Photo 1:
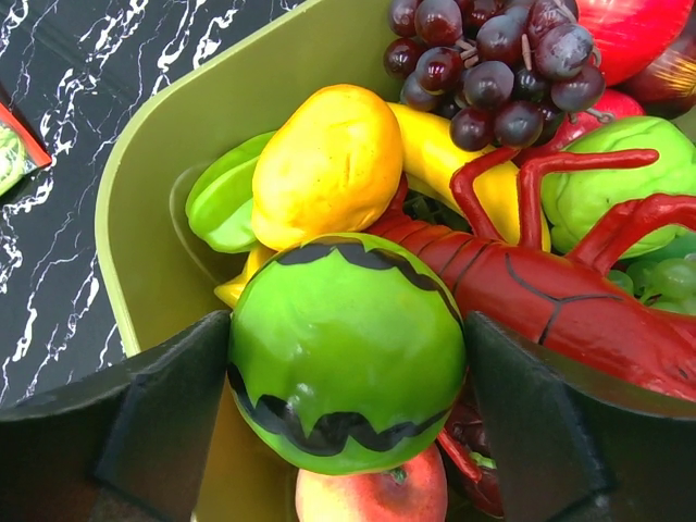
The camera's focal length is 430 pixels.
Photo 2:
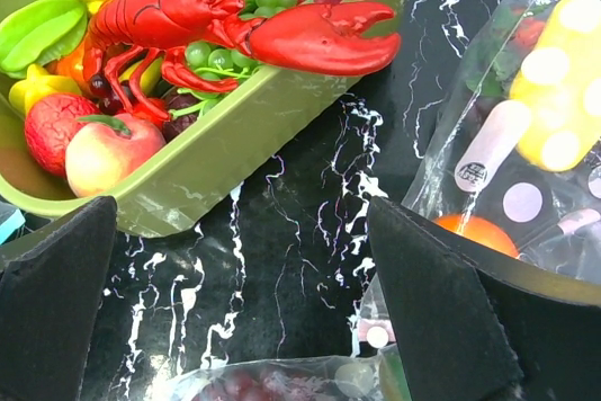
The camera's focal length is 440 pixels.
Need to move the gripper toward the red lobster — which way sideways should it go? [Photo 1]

right

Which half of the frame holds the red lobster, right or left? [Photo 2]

left

